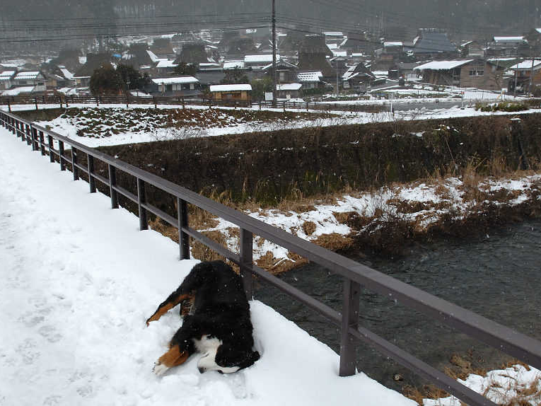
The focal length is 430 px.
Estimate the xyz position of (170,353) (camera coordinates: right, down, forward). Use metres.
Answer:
(-0.69, 1.04, 2.98)

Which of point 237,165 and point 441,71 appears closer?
point 237,165

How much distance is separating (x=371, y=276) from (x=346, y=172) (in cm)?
1967

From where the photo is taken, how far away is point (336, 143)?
2233 cm

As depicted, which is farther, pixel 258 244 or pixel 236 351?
pixel 258 244

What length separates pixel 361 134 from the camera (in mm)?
22700

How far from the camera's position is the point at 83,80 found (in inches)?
2531

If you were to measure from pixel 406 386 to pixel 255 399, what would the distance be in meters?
4.66

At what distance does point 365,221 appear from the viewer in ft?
46.5

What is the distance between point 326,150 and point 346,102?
2143 centimetres

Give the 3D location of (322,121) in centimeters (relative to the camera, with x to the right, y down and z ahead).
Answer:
(292, -462, 2405)

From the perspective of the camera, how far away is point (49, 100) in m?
31.8

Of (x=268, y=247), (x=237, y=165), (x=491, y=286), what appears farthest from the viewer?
(x=237, y=165)

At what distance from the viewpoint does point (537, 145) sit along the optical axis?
2450 cm

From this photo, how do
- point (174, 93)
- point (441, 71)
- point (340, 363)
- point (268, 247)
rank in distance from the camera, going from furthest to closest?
point (441, 71), point (174, 93), point (268, 247), point (340, 363)

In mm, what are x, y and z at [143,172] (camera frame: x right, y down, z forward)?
(-1546, -376, 5258)

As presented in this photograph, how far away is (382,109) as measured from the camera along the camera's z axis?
1222 inches

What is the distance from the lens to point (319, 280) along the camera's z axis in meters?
11.0

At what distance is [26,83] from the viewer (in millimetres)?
61644

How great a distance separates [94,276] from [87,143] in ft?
70.6

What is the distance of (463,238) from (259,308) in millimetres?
12341

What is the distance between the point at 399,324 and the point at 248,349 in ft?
20.8

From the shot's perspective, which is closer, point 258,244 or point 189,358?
point 189,358
